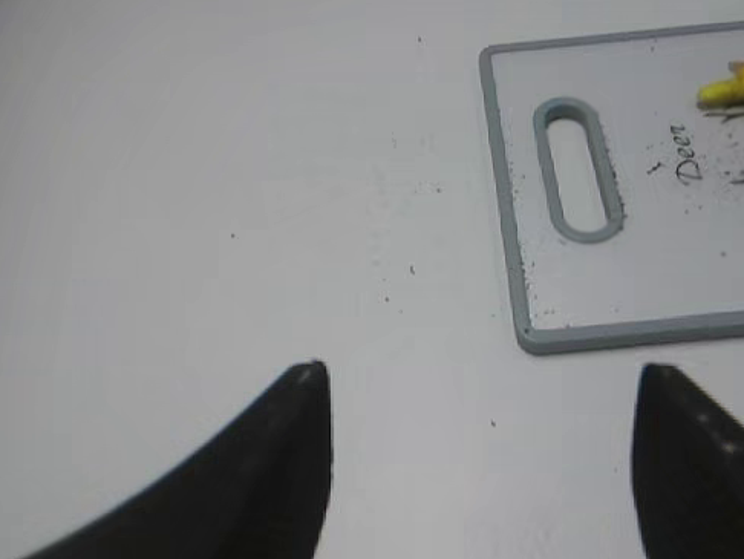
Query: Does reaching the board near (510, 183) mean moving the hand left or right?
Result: right
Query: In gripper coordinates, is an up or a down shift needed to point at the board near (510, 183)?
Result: down
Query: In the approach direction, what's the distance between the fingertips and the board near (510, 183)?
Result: 12.4 inches
